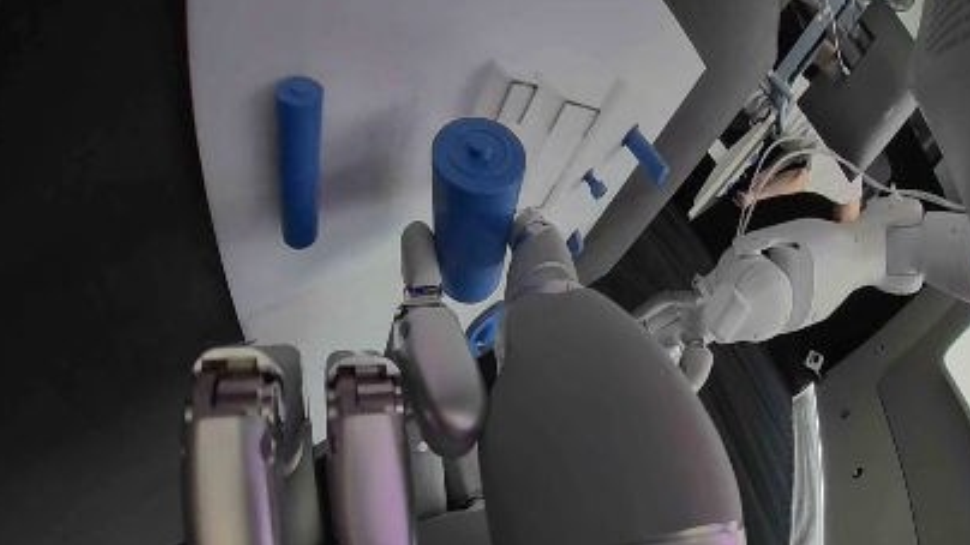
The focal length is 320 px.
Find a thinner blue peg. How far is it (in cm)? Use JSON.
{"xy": [298, 159], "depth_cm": 8.5}
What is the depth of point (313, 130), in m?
0.082
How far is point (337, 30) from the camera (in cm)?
7.7
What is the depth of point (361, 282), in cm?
17.9
